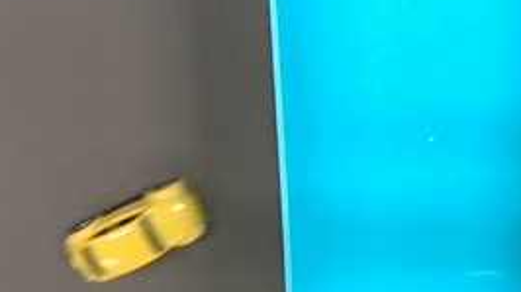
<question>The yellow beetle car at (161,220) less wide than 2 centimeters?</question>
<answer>Nope</answer>
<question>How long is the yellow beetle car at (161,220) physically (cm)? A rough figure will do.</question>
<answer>11 centimeters</answer>
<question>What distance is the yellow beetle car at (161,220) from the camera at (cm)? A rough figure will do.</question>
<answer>56 centimeters</answer>
